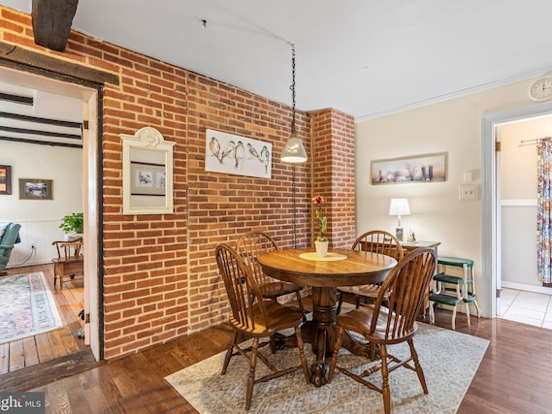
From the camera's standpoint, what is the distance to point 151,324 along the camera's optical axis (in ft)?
8.07

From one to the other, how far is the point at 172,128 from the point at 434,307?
11.1 ft

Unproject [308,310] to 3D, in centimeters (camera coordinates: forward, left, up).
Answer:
(310, -35, -113)

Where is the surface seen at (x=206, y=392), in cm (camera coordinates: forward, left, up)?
(187, 45, -120)

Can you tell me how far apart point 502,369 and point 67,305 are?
4414 millimetres

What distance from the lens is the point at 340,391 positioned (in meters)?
1.83

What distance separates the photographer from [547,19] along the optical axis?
1876 millimetres

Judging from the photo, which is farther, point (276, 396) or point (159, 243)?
point (159, 243)

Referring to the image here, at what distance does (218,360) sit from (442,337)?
197 cm

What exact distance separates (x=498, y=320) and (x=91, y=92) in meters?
4.34

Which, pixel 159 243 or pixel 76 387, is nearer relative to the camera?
pixel 76 387

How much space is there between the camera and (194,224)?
2754mm

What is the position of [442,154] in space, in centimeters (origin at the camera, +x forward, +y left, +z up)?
(326, -196, 61)

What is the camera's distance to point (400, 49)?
227 centimetres

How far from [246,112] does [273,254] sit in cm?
168

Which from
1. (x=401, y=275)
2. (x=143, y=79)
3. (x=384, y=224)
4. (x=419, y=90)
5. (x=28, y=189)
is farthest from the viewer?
(x=28, y=189)

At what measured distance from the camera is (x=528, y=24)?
6.35 ft

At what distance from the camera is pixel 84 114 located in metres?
2.51

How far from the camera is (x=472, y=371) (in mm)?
1988

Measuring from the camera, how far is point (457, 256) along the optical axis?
3167 millimetres

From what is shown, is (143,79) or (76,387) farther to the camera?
(143,79)

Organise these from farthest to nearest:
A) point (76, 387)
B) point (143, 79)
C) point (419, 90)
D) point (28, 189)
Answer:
point (28, 189)
point (419, 90)
point (143, 79)
point (76, 387)

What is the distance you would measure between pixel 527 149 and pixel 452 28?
121 inches
